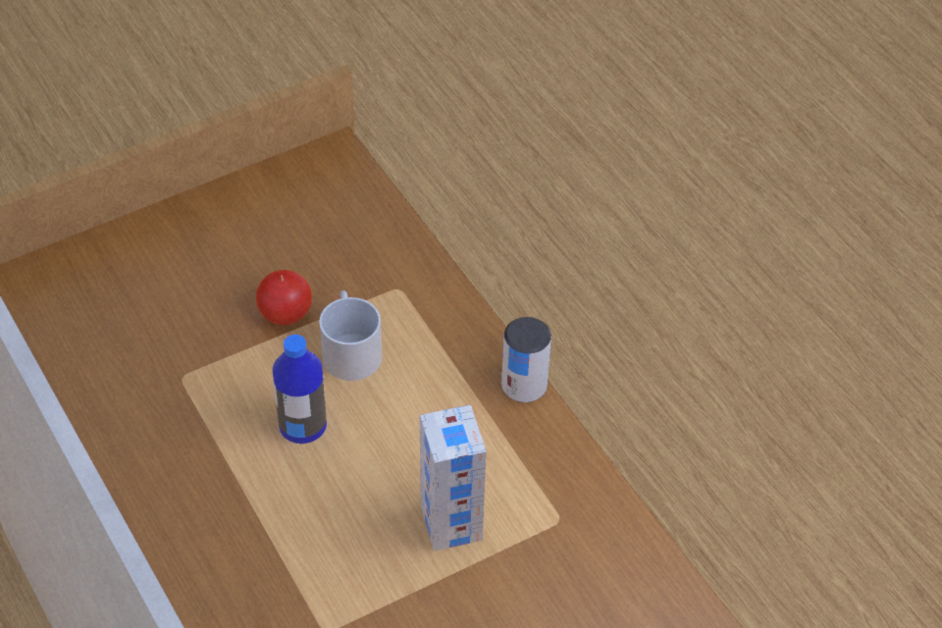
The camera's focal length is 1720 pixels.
<question>Give an estimate of the distance between the can located at <526, 359> and the box located at <451, 477>. Use m.</question>
<answer>0.27 m</answer>
<question>How far back from the lens is the bottle located at <299, 392>? Use m.</question>
<answer>2.33 m</answer>
<question>Depth reading at the box located at <451, 477>? Use m.</question>
<answer>2.18 m</answer>
